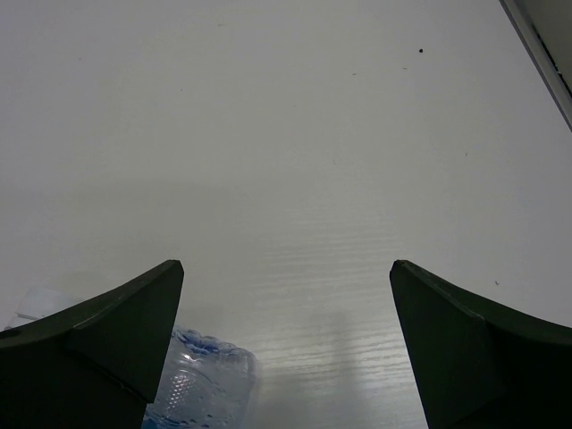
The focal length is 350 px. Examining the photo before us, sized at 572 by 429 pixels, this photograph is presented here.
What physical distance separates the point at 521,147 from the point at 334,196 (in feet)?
0.517

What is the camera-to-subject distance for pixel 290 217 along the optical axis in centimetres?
23.9

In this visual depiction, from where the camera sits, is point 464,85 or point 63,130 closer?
point 63,130

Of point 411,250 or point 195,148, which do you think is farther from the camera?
point 195,148

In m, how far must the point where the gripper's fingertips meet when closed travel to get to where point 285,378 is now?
0.081

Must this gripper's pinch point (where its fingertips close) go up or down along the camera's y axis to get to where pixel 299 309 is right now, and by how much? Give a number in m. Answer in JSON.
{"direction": "down", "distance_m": 0.033}

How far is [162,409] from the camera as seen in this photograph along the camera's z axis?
0.170 metres

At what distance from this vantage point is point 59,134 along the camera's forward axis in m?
0.262

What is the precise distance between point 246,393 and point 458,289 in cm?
13.2

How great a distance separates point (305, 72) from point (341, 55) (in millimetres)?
40

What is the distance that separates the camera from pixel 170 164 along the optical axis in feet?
0.834

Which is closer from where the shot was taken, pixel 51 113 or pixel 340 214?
pixel 340 214

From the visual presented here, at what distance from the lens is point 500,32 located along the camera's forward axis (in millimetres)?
335

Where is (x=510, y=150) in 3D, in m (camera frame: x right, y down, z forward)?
(0.171, -0.053, 0.272)

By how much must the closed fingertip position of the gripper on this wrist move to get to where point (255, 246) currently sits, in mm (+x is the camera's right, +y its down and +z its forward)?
(-21, -4, 80)

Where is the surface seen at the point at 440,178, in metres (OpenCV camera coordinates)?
(0.109, -0.030, 0.258)

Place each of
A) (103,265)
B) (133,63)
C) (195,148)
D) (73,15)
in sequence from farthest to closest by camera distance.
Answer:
(73,15) → (133,63) → (195,148) → (103,265)

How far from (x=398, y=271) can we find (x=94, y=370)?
0.358ft

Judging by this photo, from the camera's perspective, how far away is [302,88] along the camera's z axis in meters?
0.292

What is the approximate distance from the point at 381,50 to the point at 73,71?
26.7cm

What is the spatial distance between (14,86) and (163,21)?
5.36 inches

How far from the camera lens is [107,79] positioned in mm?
289

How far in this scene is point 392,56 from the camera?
31.4 centimetres

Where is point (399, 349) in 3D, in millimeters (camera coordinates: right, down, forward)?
(62, 75, 203)

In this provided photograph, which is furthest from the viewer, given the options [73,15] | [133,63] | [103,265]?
[73,15]

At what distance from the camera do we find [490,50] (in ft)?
1.059

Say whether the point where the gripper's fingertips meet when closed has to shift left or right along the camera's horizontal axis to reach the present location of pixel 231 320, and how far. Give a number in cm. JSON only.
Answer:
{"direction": "left", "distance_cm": 3.3}
